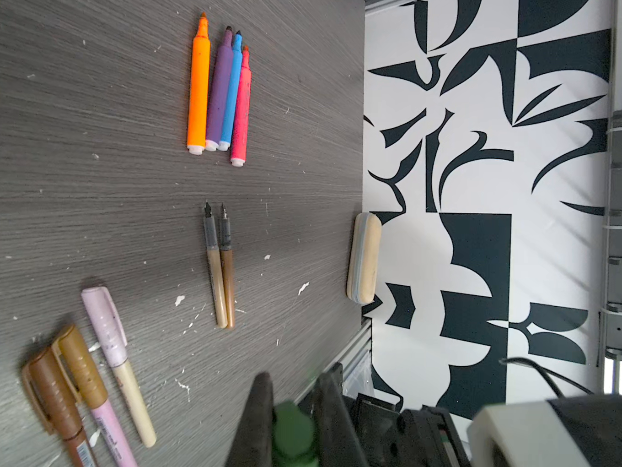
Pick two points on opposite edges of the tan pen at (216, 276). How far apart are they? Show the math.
Physical size ≈ 12.0 cm
Opposite edges: (206, 204), (223, 327)
Size in pixels = √((223 − 206)² + (327 − 204)²) = 124 px
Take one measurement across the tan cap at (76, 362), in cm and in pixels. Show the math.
Physical size ≈ 5.7 cm
Opposite edges: (61, 332), (98, 406)
Size in pixels = √((98 − 61)² + (406 − 332)²) = 83 px
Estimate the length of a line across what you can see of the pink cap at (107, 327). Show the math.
Physical size ≈ 5.8 cm
Opposite edges: (92, 287), (122, 363)
Size in pixels = √((122 − 92)² + (363 − 287)²) = 82 px
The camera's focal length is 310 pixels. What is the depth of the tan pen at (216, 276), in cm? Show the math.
Distance from the camera = focal length × physical size ÷ size in pixels = 310 × 12.0 ÷ 124 = 30.0 cm
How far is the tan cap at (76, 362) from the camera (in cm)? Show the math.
Distance from the camera = focal length × physical size ÷ size in pixels = 310 × 5.7 ÷ 83 = 21.3 cm
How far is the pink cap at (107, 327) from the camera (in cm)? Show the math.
Distance from the camera = focal length × physical size ÷ size in pixels = 310 × 5.8 ÷ 82 = 21.9 cm
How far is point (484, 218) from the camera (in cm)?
64.7
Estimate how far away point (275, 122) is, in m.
0.406
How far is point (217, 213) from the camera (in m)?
0.320
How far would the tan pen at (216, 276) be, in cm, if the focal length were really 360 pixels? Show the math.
Distance from the camera = focal length × physical size ÷ size in pixels = 360 × 12.0 ÷ 124 = 34.8 cm
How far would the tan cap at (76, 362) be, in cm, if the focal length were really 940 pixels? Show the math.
Distance from the camera = focal length × physical size ÷ size in pixels = 940 × 5.7 ÷ 83 = 64.6 cm
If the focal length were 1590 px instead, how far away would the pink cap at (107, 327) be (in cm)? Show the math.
Distance from the camera = focal length × physical size ÷ size in pixels = 1590 × 5.8 ÷ 82 = 112.5 cm
